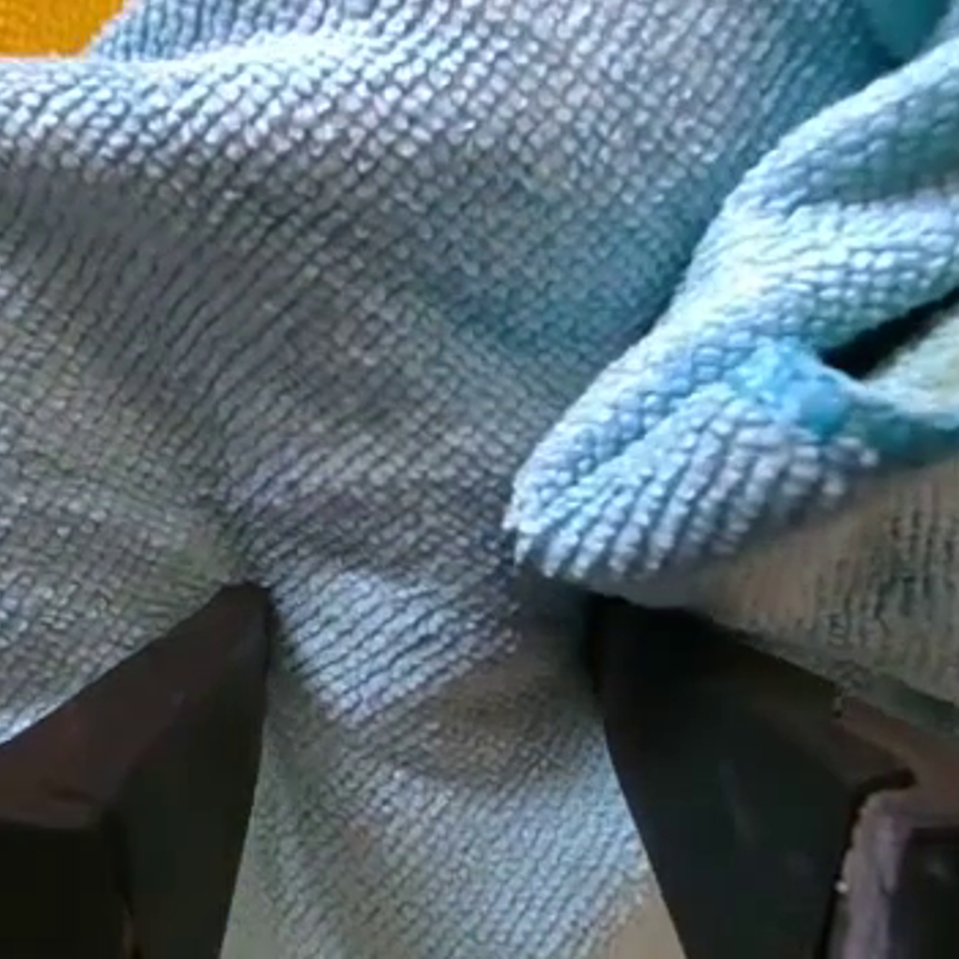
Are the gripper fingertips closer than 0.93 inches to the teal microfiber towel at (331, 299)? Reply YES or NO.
NO
